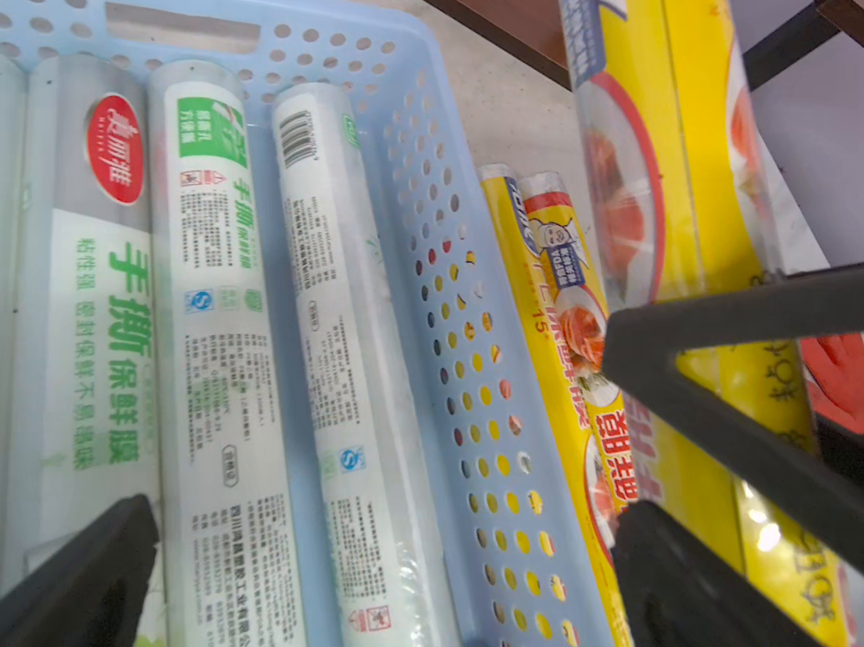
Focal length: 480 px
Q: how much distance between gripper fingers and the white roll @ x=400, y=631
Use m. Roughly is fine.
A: 0.12 m
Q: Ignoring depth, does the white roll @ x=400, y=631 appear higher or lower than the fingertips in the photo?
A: lower
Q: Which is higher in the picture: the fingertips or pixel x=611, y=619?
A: the fingertips
